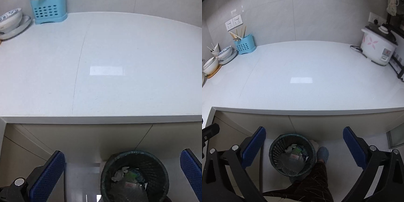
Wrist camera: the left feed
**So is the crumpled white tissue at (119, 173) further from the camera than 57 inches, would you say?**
no

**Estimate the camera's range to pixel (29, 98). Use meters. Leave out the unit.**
0.322

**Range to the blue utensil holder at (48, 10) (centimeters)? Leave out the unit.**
47.5

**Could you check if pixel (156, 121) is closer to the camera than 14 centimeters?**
no

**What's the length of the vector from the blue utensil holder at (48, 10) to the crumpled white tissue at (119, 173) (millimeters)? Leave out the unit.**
894

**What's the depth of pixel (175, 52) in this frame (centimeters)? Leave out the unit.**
41.4

